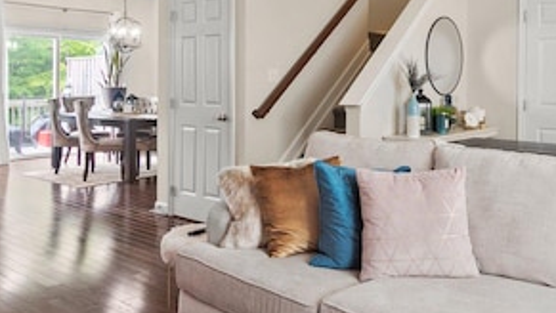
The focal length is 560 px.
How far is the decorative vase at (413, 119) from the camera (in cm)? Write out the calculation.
Edges: (413, 94), (413, 138)
True size: about 33.6 cm
Size in the image = 138 - 94 = 44 px
Depth = focal length * true size / size in the image = 560 * 33.6 / 44 = 427.6 cm
